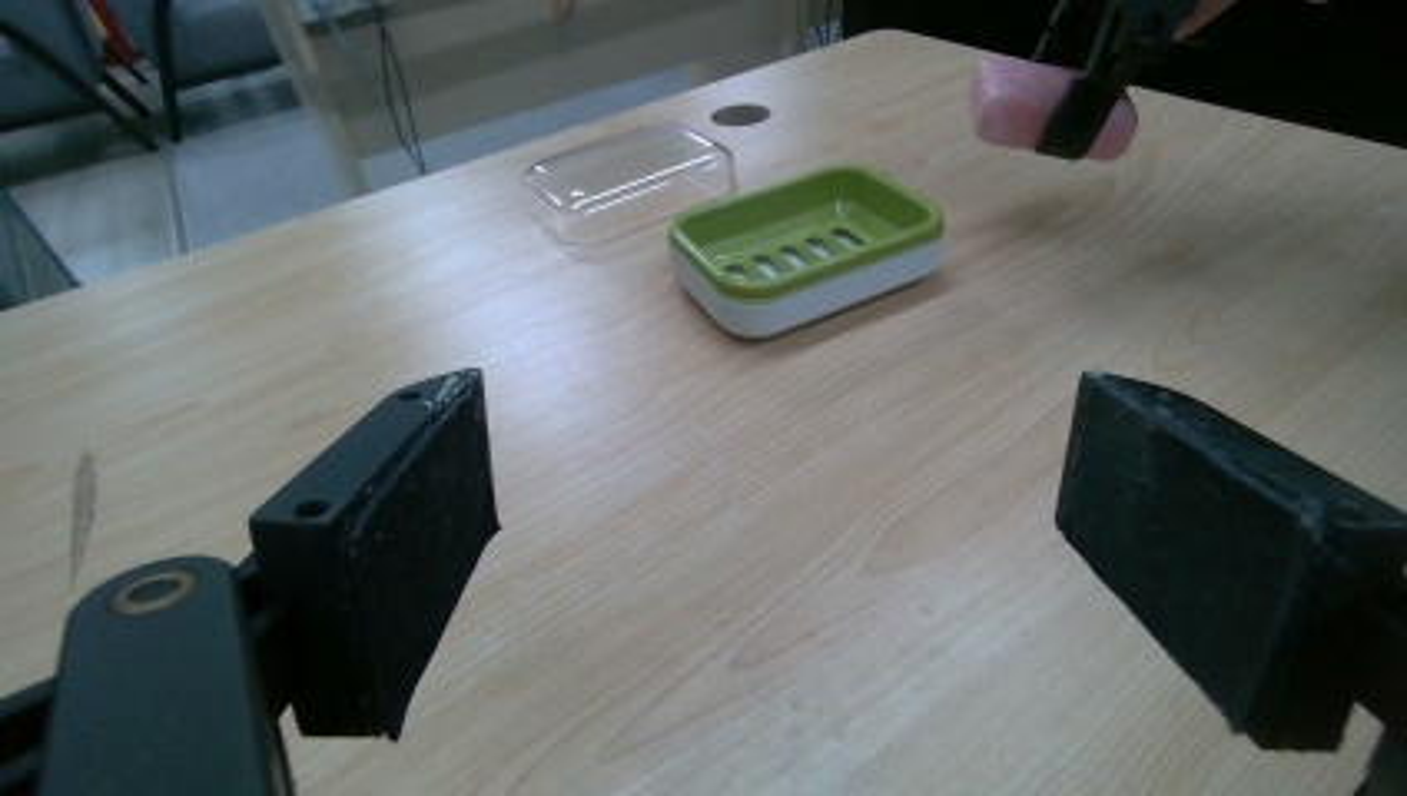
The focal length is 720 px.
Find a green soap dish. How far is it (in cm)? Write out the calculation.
Position in the image: (851, 257)
Opposite edges: (688, 287), (933, 205)
Apparent size = √((933 − 688)² + (287 − 205)²) = 258 px
Actual size ≈ 13.6 cm
Depth = focal length × actual size ÷ apparent size = 720 × 13.6 ÷ 258 = 38.0 cm
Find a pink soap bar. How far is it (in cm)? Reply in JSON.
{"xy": [1017, 87], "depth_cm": 36.5}
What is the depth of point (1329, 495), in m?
0.066
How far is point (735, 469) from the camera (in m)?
0.301
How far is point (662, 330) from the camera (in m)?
0.379
